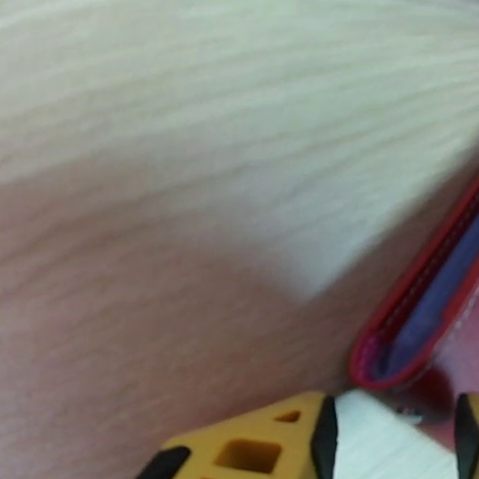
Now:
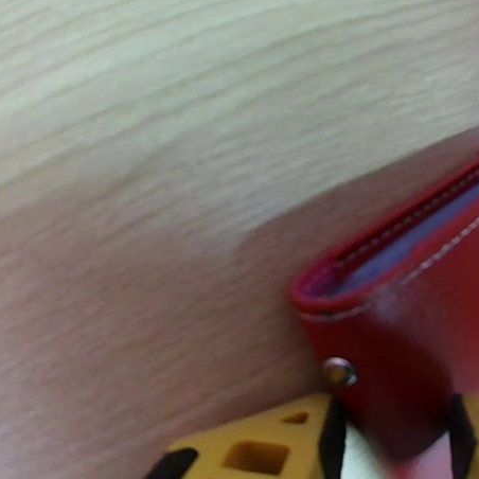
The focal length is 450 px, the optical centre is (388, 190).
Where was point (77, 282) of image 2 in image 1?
[234, 278]
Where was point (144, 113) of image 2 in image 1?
[307, 142]
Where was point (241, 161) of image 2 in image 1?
[375, 189]
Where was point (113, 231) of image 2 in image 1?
[272, 237]
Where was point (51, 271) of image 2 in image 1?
[210, 267]
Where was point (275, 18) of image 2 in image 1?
[404, 78]
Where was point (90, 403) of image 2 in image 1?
[220, 389]
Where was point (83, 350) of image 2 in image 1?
[226, 339]
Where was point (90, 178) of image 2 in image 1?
[258, 190]
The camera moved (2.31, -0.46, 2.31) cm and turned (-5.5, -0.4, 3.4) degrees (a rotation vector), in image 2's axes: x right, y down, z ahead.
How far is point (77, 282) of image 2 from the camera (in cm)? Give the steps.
In image 1: (234, 278)
Lens distortion: too large to triangulate
Depth ~ 5.8 cm
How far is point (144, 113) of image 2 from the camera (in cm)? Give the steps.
In image 1: (307, 142)
Lens distortion: too large to triangulate
Depth ~ 6.3 cm
